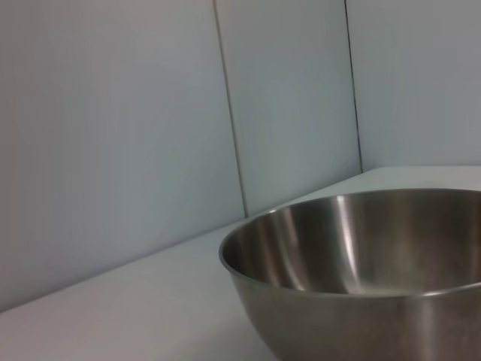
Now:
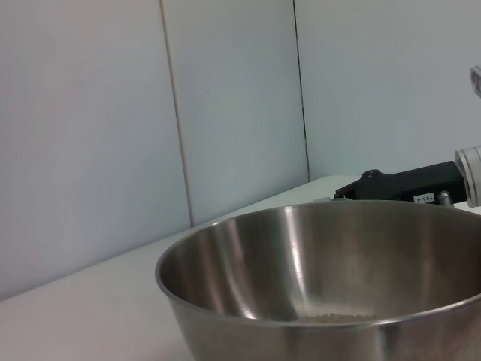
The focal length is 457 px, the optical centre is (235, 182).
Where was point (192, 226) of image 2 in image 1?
[246, 216]
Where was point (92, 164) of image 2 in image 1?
[155, 158]
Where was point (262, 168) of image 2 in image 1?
[314, 160]
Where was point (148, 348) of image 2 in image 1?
[212, 324]
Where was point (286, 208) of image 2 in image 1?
[338, 197]
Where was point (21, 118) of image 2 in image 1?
[93, 117]
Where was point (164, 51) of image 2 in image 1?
[219, 50]
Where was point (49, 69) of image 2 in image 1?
[116, 72]
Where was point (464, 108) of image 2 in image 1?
out of view
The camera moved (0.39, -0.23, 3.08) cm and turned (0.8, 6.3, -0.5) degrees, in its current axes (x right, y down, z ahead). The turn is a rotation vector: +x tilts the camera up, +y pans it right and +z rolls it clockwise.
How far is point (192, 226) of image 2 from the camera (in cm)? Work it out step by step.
In image 1: (246, 216)
Lens distortion: small
Without the rotation = (246, 216) rotated by (-0.8, -6.3, 0.5) degrees = (195, 222)
Parallax in y = 222 − 226 = -4 px, too small to triangulate
Depth ≈ 75.6 cm
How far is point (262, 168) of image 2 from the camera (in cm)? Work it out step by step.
In image 1: (314, 160)
Lens distortion: small
Without the rotation = (314, 160) rotated by (-0.8, -6.3, 0.5) degrees = (263, 167)
Parallax in x = 263 − 262 = 1 px, too small to triangulate
Depth ≈ 89.6 cm
